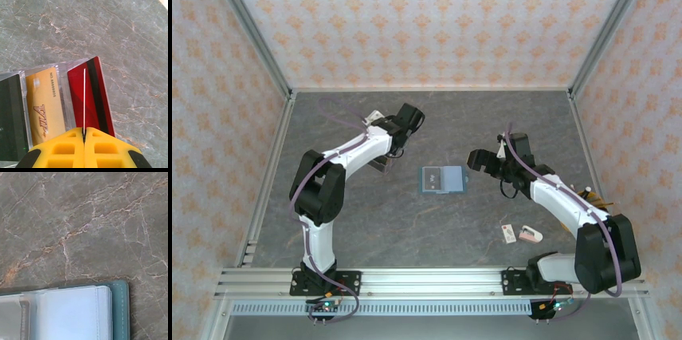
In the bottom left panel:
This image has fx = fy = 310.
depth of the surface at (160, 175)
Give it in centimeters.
21.8 centimeters
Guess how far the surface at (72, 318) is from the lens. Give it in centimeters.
22.4 centimeters
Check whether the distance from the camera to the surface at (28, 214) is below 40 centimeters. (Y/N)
Y
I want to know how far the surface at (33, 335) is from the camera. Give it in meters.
0.242 meters
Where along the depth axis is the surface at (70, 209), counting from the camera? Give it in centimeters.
25.9 centimeters
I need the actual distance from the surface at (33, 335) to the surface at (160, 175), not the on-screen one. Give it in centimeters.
15.1 centimeters
